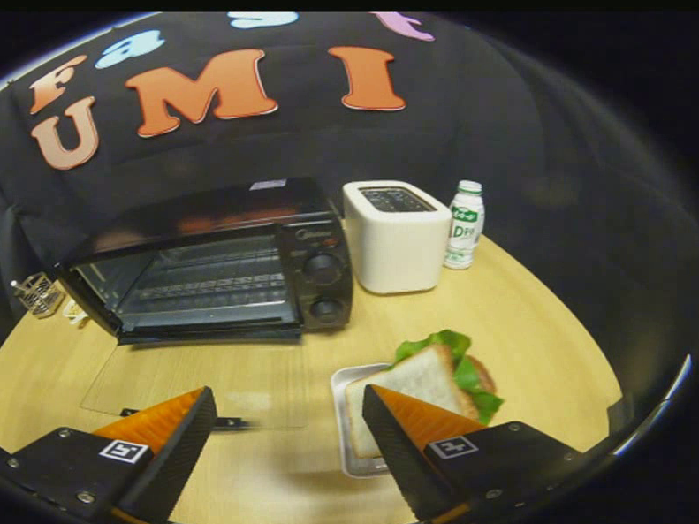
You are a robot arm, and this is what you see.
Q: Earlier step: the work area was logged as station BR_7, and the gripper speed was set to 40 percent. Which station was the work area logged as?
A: The work area was logged as station BR_7.
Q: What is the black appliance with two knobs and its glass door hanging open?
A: A toaster oven
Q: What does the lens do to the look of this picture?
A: Wide fisheye distortion with dark corners
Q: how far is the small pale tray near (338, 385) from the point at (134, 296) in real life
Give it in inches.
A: ~13.9 inches
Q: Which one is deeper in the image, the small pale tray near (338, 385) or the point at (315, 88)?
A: That's the point at (315, 88).
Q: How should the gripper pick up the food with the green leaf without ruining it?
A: Grip it gently and keep it level so the bread isn't crushed and the filling doesn't slide out.
